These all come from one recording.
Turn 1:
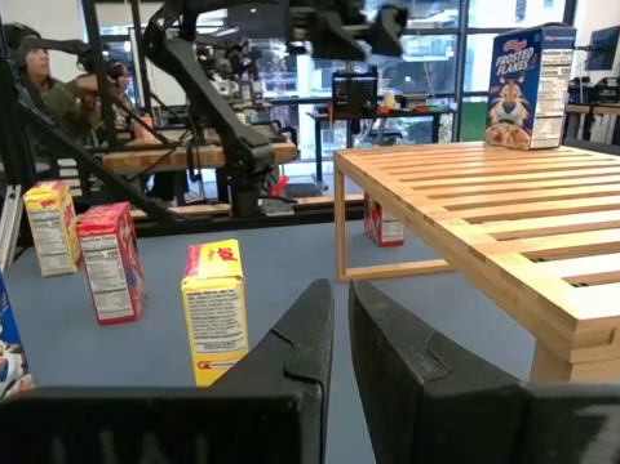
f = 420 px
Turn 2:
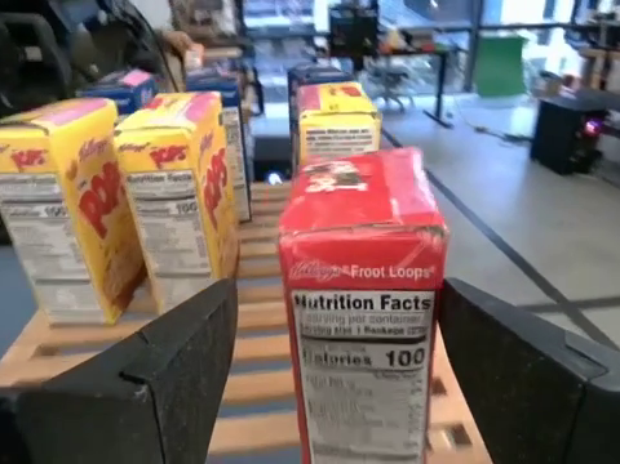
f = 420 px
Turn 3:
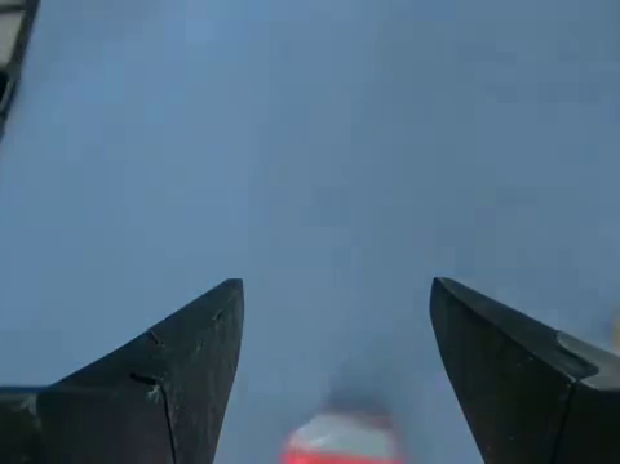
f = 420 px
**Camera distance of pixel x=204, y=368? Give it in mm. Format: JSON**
{"value_mm": 74}

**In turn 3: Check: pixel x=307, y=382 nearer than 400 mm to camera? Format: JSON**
{"value": true}

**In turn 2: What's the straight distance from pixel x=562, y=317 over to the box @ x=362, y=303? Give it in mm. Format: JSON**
{"value_mm": 2012}

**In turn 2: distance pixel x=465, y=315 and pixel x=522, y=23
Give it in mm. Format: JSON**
{"value_mm": 4925}

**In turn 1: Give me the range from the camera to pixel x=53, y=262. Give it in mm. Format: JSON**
{"value_mm": 590}

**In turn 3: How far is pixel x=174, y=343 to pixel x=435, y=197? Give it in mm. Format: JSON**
{"value_mm": 252}

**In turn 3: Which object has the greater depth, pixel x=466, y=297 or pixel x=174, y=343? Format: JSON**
{"value": "pixel x=466, y=297"}

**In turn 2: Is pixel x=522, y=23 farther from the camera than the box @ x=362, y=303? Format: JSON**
{"value": true}

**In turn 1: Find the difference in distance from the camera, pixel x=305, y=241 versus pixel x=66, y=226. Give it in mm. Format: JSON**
{"value_mm": 113}

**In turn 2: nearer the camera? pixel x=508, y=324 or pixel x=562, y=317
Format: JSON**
{"value": "pixel x=508, y=324"}

